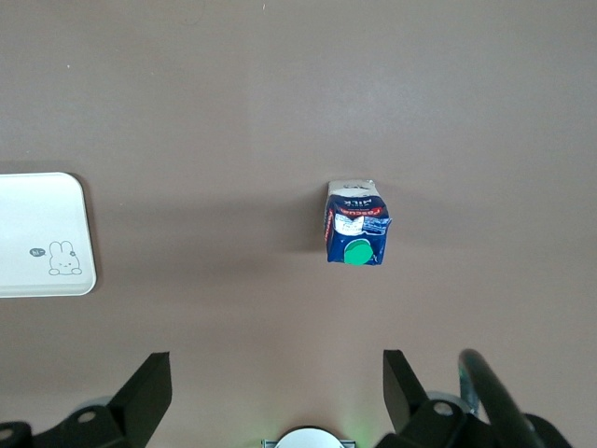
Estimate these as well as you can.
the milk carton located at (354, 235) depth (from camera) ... 42 centimetres
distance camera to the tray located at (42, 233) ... 63 centimetres
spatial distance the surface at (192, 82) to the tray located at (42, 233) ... 38 centimetres
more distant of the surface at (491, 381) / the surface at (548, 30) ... the surface at (548, 30)
